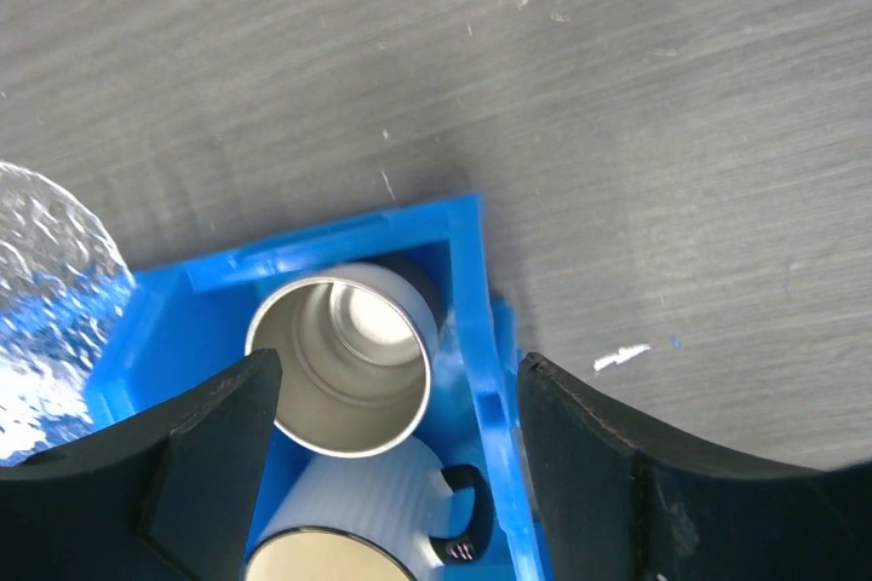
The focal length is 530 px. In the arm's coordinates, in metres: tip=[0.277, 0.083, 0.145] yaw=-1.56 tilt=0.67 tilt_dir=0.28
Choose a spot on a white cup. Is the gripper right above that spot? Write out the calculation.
White cup: at (355, 521)
Going straight down, the gripper lands at: (424, 314)
Gap right in the image ~ -0.029 m
Gap up in the image ~ -0.091 m
Image right, in the arm's axes = (cos(yaw), sin(yaw)) = (cos(-1.56), sin(-1.56)) = (0.011, -1.000)
Image up, in the arm's axes = (-sin(yaw), cos(yaw)) = (1.000, 0.011)
Move = gap right * image right + gap up * image up = -0.029 * (0.011, -1.000) + (-0.091) * (1.000, 0.011) = (-0.091, 0.028) m
New position = tip + move = (0.277, 0.083) + (-0.091, 0.028) = (0.186, 0.111) m
Distance to move = sqrt((-0.091)**2 + 0.028**2) = 0.095 m
Lined up (within 0.02 m)? 0.095 >= 0.02, so no
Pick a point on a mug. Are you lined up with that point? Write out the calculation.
Mug: at (344, 321)
Going straight down, the gripper lands at: (424, 314)
Gap right in the image ~ -0.055 m
Gap up in the image ~ -0.024 m
Image right, in the arm's axes = (cos(yaw), sin(yaw)) = (cos(-1.56), sin(-1.56)) = (0.011, -1.000)
Image up, in the arm's axes = (-sin(yaw), cos(yaw)) = (1.000, 0.011)
Move = gap right * image right + gap up * image up = -0.055 * (0.011, -1.000) + (-0.024) * (1.000, 0.011) = (-0.025, 0.055) m
New position = tip + move = (0.277, 0.083) + (-0.025, 0.055) = (0.252, 0.138) m
Distance to move = sqrt((-0.025)**2 + 0.055**2) = 0.060 m
Lined up (within 0.02 m)? 0.060 >= 0.02, so no
